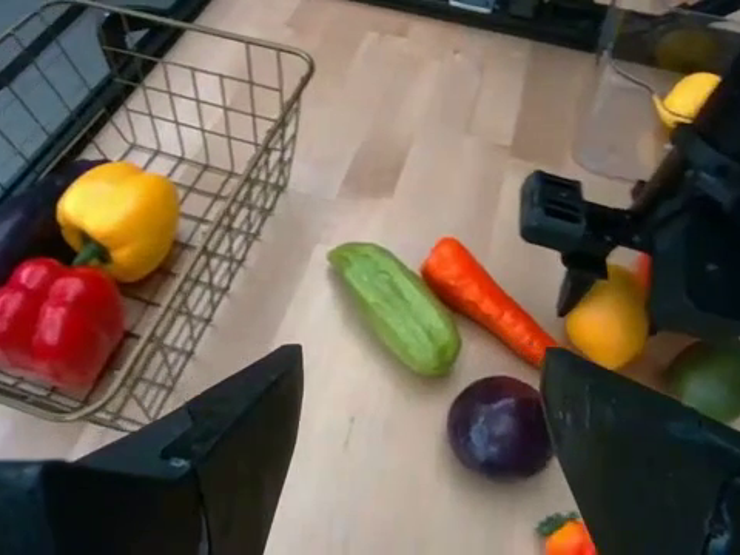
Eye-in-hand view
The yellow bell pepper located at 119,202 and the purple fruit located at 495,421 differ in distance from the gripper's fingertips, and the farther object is the yellow bell pepper.
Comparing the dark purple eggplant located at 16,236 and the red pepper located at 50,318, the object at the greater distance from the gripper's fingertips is the dark purple eggplant.
